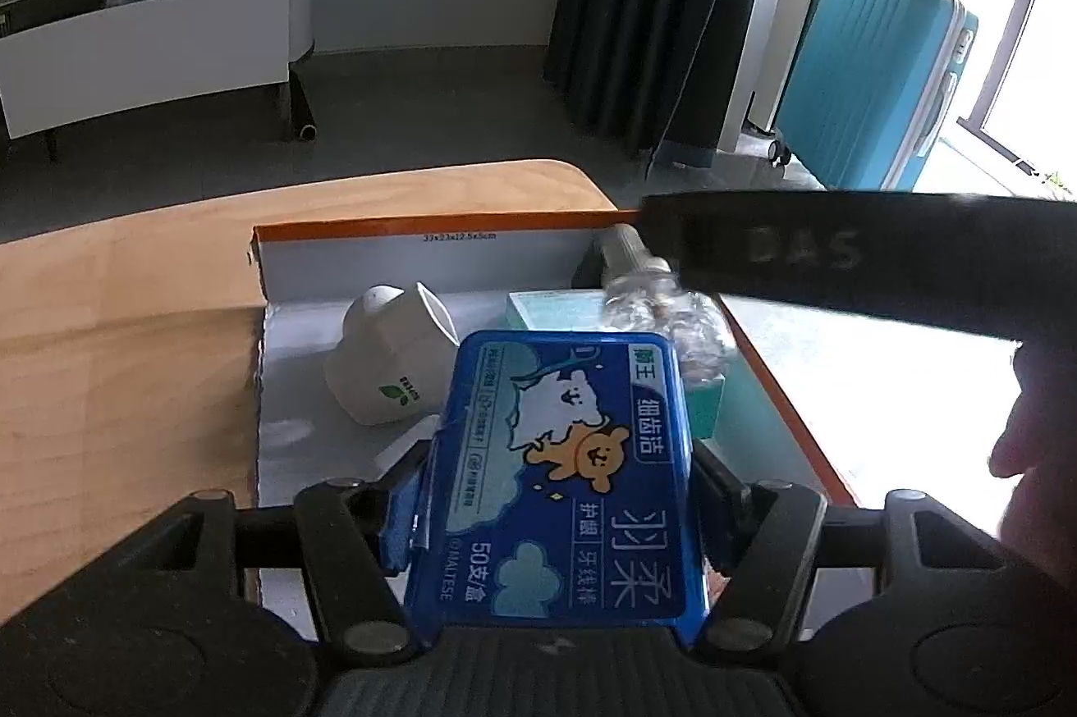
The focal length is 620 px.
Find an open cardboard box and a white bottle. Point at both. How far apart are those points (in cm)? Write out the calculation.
Open cardboard box: at (432, 255), depth ~ 31.1 cm
White bottle: at (387, 362), depth ~ 23.8 cm
Offset across the image ~ 5.0 cm
Depth offset = 31.1 - 23.8 = 7.3 cm
Distance = sqrt(offset across the image**2 + depth offset**2) = sqrt(5.0**2 + 7.3**2) = 8.8 cm
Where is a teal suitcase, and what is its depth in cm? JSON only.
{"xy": [876, 75], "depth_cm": 110.3}
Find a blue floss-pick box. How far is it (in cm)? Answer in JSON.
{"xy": [563, 477], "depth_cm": 12.3}
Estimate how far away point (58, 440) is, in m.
0.209
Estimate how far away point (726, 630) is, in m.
0.062
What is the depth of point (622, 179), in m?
1.225
